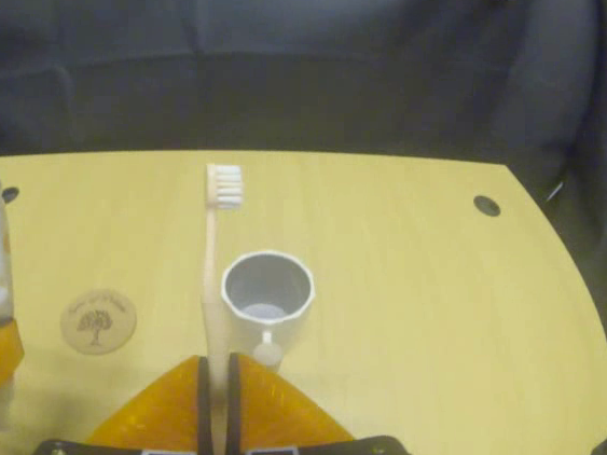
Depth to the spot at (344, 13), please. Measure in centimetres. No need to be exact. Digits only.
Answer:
46
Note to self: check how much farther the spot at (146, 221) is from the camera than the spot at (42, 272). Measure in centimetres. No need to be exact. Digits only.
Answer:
9
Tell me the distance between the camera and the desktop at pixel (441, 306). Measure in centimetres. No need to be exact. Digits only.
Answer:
37
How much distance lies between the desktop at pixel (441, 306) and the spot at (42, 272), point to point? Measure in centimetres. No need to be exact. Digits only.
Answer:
49
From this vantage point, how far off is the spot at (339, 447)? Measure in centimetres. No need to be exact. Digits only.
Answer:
7
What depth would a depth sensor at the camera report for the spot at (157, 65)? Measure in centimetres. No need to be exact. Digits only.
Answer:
51
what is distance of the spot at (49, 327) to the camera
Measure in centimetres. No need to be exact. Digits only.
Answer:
28
